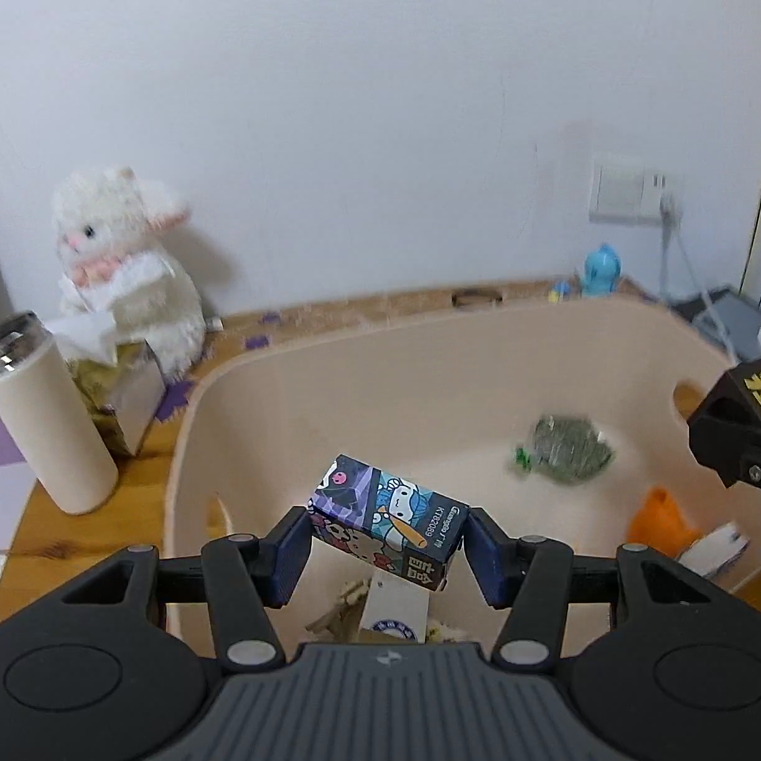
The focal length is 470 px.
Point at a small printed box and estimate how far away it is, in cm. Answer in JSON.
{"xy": [404, 529], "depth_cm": 13.7}
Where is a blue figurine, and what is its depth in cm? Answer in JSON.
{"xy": [600, 276], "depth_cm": 50.8}
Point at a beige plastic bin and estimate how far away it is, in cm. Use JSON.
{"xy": [431, 400], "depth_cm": 28.8}
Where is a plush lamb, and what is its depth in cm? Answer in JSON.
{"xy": [109, 217], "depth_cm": 34.3}
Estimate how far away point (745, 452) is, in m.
0.117
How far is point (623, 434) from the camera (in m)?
0.316
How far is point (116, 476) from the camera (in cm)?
32.4
